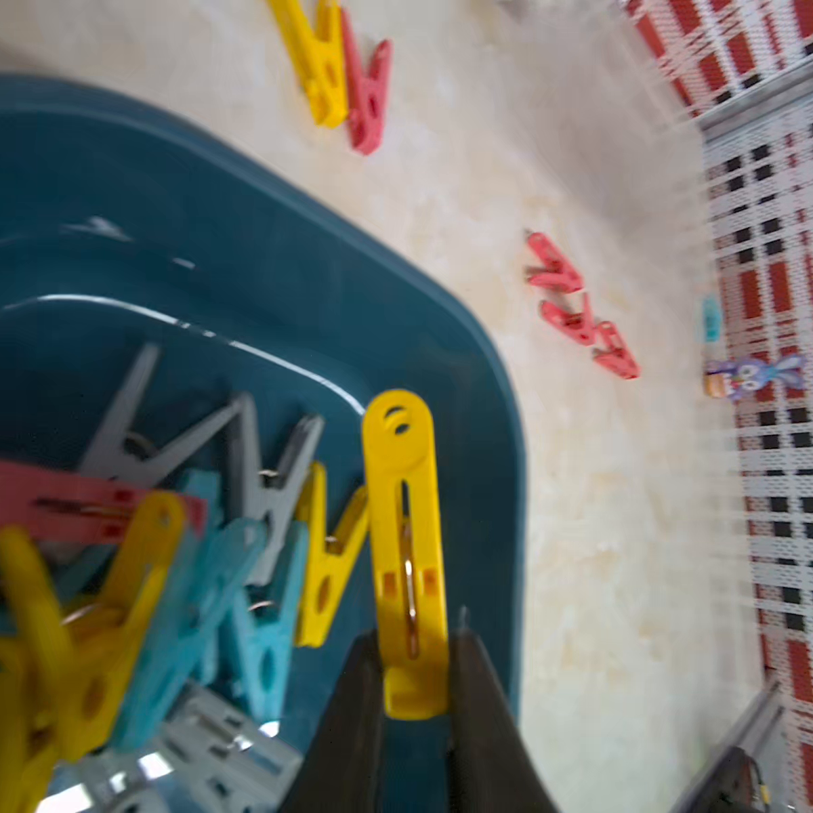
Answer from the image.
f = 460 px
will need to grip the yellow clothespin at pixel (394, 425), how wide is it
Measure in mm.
12
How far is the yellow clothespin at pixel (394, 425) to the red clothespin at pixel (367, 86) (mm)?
174
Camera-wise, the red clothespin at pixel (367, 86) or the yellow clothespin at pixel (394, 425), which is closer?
yellow clothespin
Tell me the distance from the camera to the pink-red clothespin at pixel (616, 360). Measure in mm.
346
